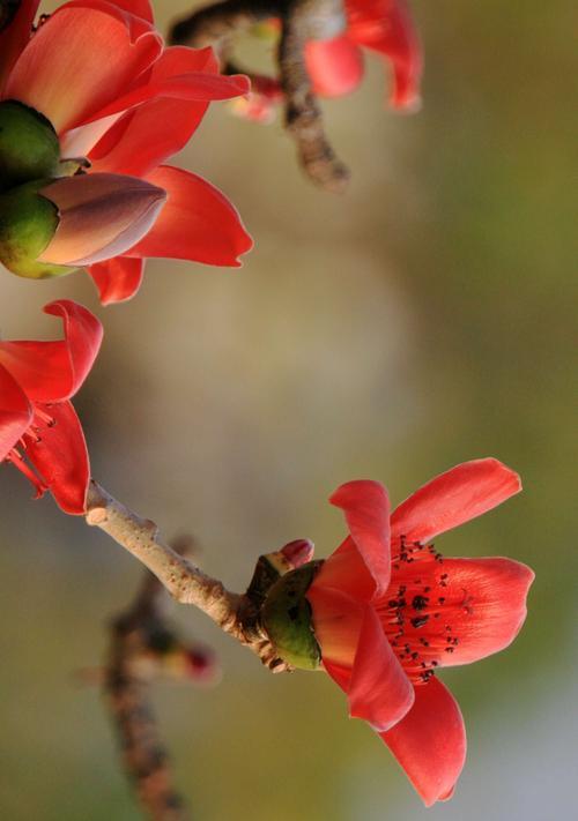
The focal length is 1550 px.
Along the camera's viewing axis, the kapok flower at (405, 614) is 49.5 cm out.
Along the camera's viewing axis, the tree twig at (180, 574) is 47.5 cm out.
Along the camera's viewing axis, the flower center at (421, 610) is 49.4 cm out.
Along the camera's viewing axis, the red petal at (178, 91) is 43.7 cm out.
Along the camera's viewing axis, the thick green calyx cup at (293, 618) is 47.9 cm out.
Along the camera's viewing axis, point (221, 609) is 48.4 cm out.
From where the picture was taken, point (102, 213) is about 43.2 cm away.
